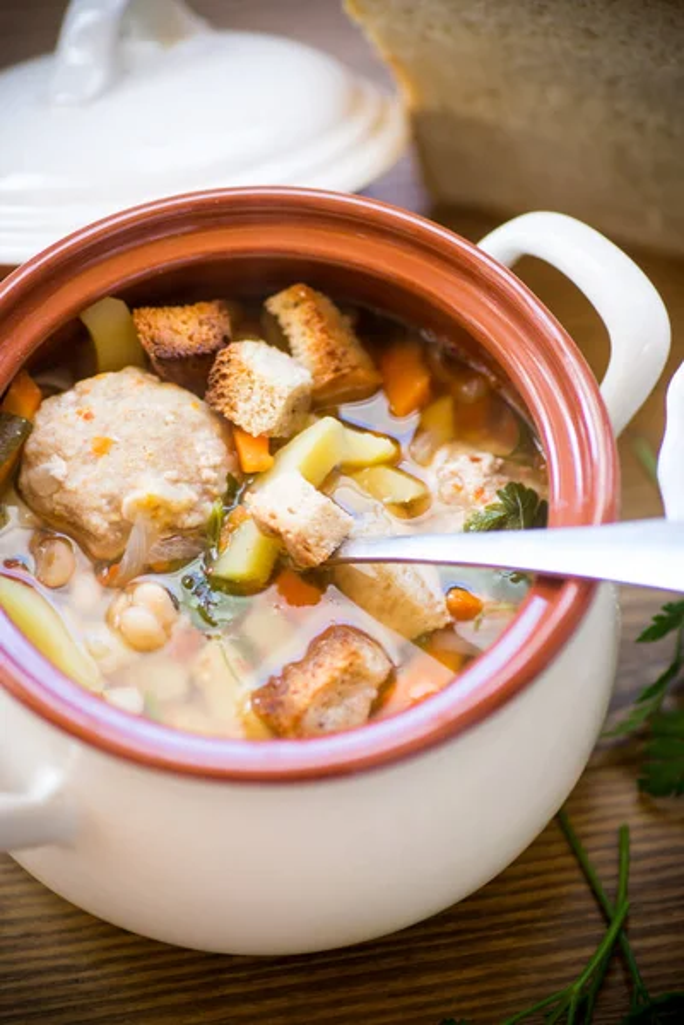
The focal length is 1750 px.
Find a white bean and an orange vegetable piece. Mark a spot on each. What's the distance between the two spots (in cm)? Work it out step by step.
White bean: pixel (144, 615), depth ≈ 34.4 cm
Orange vegetable piece: pixel (406, 376), depth ≈ 38.3 cm
Gap in the image plane ≈ 7.3 cm
Depth gap = 38.3 - 34.4 = 3.9 cm
Total distance = √(gap in the image plane² + depth gap²) = √(7.3² + 3.9²) = 8.3 cm
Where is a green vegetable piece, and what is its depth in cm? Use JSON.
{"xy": [310, 453], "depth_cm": 36.2}
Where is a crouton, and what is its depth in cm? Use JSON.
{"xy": [325, 685], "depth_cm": 32.9}
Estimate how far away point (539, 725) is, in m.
0.318
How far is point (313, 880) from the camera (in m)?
0.314
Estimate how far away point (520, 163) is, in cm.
46.8
